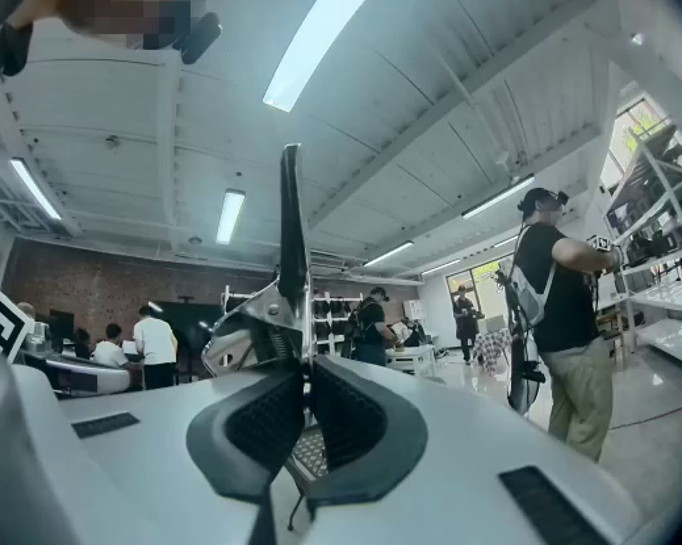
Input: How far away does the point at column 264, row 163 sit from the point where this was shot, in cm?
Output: 182.5 centimetres
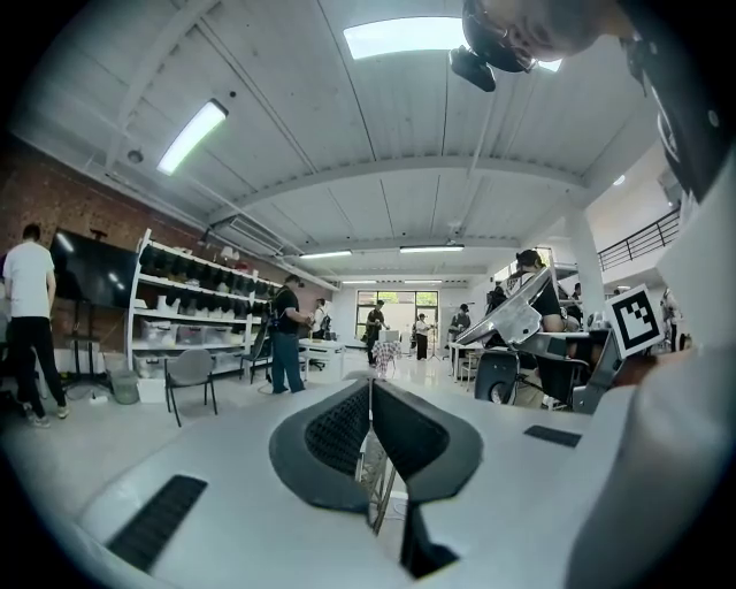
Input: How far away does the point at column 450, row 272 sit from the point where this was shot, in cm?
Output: 475.0 centimetres
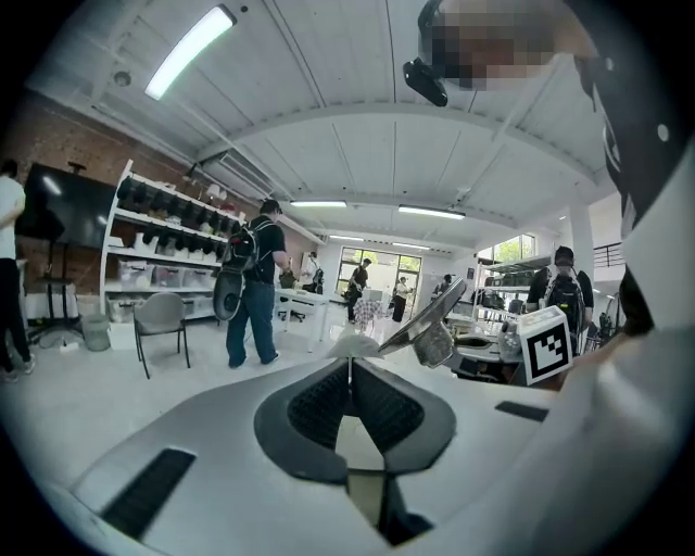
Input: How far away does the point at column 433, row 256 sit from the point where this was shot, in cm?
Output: 507.2 centimetres
